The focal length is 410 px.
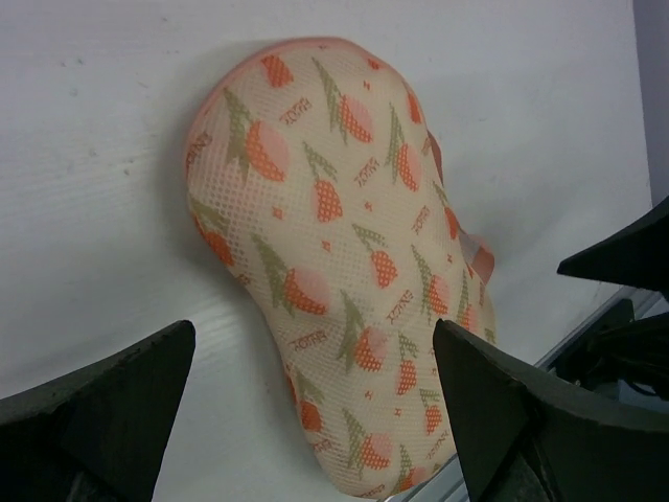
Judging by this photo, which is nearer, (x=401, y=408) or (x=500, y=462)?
(x=500, y=462)

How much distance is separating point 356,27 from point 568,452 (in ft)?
1.03

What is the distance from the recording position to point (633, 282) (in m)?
0.32

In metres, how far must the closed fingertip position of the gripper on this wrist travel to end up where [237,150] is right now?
0.10

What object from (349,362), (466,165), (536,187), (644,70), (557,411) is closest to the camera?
(557,411)

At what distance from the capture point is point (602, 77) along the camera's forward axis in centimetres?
53.5

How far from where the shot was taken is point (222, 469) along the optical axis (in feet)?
0.83

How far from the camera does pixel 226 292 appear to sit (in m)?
0.25

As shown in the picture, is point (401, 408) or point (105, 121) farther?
point (401, 408)

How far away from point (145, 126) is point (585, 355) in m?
0.54

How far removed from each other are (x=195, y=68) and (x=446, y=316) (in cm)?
22.0

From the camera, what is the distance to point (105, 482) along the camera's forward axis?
87mm

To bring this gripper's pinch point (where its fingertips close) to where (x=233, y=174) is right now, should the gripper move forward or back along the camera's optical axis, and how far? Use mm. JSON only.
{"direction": "forward", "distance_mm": 51}

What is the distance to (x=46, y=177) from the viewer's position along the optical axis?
198 millimetres

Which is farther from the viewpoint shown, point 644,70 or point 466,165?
point 644,70

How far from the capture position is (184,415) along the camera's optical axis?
239 millimetres

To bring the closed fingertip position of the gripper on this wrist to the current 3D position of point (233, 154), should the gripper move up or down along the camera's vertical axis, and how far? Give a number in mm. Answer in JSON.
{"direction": "up", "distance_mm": 73}

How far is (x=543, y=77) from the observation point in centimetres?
45.2

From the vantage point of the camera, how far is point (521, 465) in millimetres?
82

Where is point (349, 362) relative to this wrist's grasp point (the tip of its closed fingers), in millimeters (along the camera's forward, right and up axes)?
(84, 13, -37)

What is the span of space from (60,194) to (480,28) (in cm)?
37.9

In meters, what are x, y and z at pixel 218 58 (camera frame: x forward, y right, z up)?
(0.245, -0.074, 0.119)

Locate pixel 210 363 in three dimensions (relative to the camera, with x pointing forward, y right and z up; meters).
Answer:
(0.247, -0.080, -0.066)

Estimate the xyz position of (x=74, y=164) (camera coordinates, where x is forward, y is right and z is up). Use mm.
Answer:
(205, -136, 46)

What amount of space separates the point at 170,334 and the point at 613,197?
619 mm

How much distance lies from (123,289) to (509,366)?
0.657 feet

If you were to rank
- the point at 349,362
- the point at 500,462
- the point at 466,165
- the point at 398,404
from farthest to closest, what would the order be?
the point at 466,165
the point at 398,404
the point at 349,362
the point at 500,462
